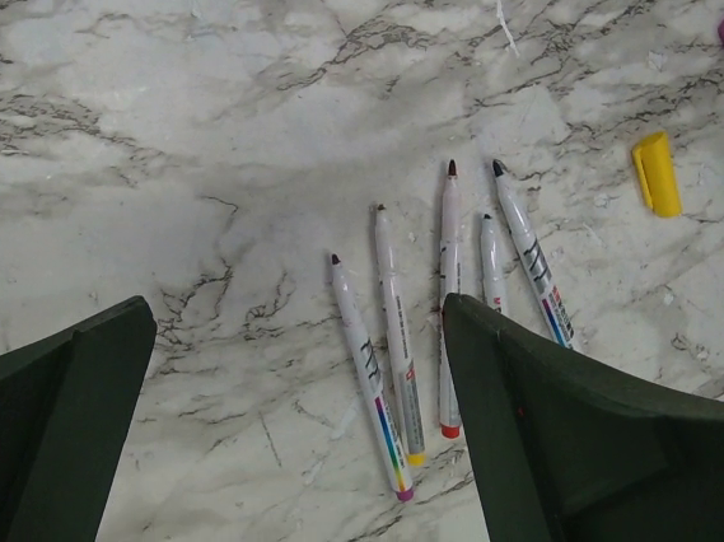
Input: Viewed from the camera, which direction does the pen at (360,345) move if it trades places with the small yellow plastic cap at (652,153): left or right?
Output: Right.
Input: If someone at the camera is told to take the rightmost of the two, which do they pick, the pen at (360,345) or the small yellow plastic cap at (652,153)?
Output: The small yellow plastic cap.
